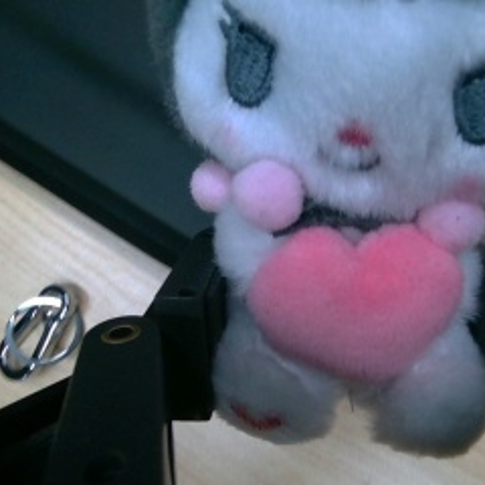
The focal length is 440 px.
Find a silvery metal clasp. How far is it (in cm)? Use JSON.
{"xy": [49, 310], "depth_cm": 19.7}
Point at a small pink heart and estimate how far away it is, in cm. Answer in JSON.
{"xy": [352, 304], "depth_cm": 7.0}
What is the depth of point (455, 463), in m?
0.187
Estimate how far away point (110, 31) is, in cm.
20.4
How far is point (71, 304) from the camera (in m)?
0.196
